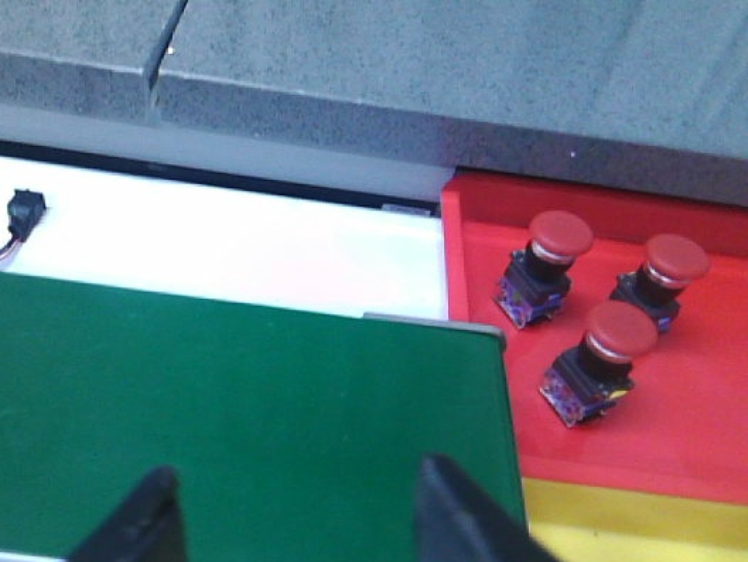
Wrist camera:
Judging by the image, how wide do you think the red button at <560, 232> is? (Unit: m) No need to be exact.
0.04 meters.

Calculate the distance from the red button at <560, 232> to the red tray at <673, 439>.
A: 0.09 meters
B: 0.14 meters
B

